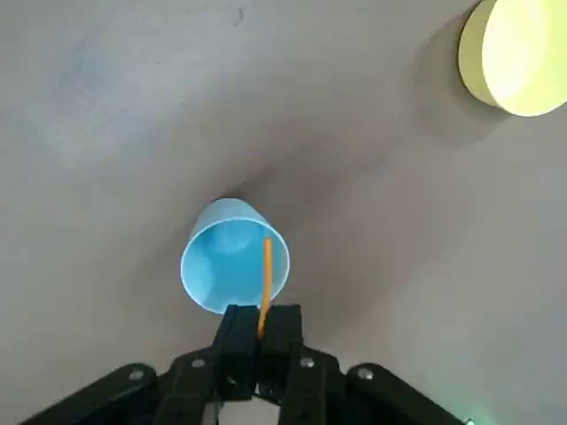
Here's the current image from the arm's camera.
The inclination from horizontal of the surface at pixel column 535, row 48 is 11 degrees.
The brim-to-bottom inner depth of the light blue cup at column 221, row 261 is 7.3cm.
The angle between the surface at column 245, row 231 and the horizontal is 13 degrees.
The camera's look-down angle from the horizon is 68 degrees.
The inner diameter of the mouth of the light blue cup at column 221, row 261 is 7.1cm.
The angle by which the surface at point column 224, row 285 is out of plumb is 6 degrees.
